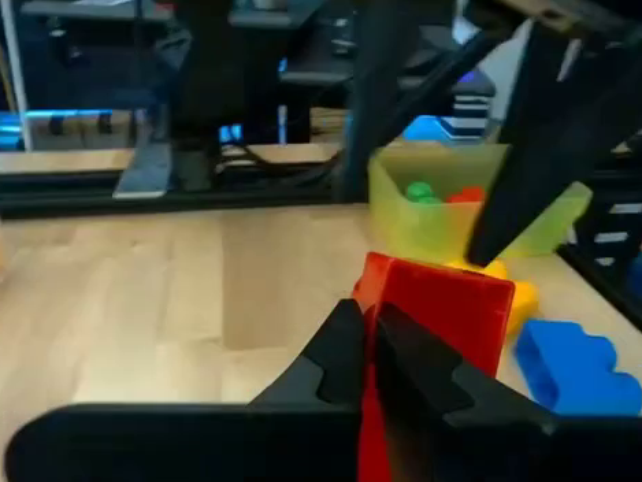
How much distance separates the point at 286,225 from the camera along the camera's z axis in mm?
459

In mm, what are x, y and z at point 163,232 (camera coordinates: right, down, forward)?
(-157, -9, 437)

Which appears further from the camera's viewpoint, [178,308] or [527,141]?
[178,308]

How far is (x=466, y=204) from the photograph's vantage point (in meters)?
0.38

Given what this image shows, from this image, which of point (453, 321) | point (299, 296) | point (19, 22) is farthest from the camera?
point (19, 22)

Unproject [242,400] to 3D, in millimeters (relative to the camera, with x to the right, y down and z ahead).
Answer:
(-50, 102, 282)

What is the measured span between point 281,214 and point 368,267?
368 millimetres

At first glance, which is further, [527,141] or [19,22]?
[19,22]

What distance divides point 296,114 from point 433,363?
0.74 meters

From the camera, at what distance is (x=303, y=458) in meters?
0.04

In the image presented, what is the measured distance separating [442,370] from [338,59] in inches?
31.37

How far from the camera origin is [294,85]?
74.1 cm

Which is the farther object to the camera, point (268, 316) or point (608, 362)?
point (268, 316)

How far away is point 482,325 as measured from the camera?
0.11m

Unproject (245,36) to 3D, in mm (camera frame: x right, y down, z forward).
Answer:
(-121, -327, 708)

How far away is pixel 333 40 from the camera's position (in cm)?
86.0

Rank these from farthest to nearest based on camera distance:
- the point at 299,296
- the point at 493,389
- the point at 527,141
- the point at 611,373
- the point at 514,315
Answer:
the point at 299,296 > the point at 514,315 > the point at 611,373 > the point at 527,141 > the point at 493,389

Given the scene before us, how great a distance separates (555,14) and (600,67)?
0.071ft

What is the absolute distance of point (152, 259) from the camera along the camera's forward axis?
0.40 meters

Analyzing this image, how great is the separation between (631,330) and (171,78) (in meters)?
0.44

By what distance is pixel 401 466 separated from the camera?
76mm

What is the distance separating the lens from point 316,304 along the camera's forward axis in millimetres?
361

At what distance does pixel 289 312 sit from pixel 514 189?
0.786ft
